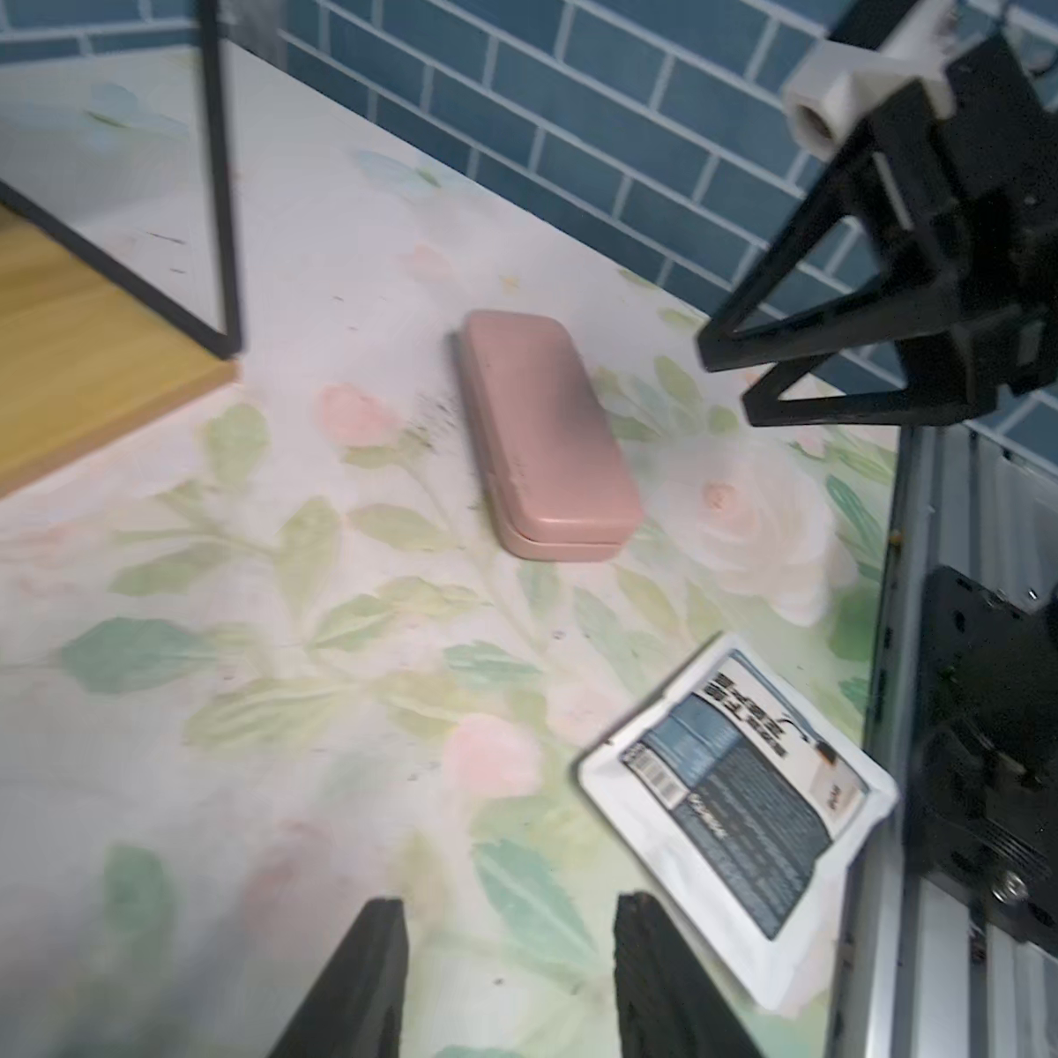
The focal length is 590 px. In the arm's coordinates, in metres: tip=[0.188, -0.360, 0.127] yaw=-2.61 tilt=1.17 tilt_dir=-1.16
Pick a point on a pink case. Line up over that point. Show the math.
Pink case: pixel (546, 440)
Where the gripper would land: (406, 992)
Offset right in the picture ≈ 0.042 m
Offset up in the picture ≈ 0.213 m
Picture right, in the arm's axes = (cos(yaw), sin(yaw)) = (cos(-2.61), sin(-2.61)) = (-0.862, -0.507)
Picture up, in the arm's axes = (-sin(yaw), cos(yaw)) = (0.507, -0.862)
Move = offset right × picture right + offset up × picture up = 0.042 × (-0.862, -0.507) + 0.213 × (0.507, -0.862) = (0.072, -0.205) m
Target = tip + move = (0.188, -0.360) + (0.072, -0.205) = (0.260, -0.565) m
Distance to move = √(0.072² + (-0.205)²) = 0.217 m
Already lined up (within 0.02 m)? 0.217 ≥ 0.02, so no
